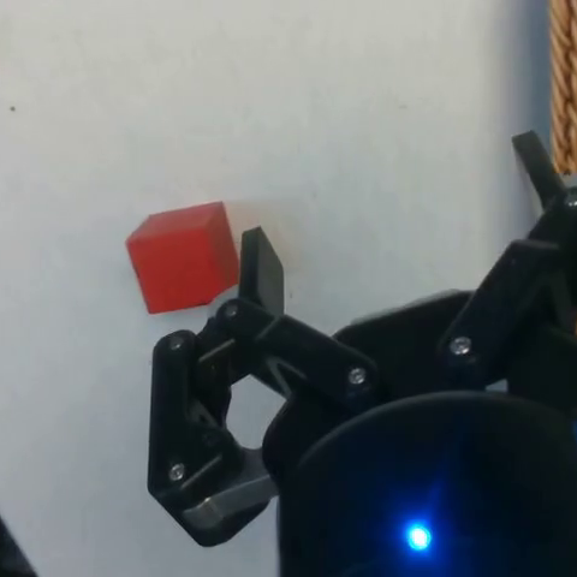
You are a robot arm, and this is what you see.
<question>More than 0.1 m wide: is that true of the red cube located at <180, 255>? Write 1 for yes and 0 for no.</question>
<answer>0</answer>
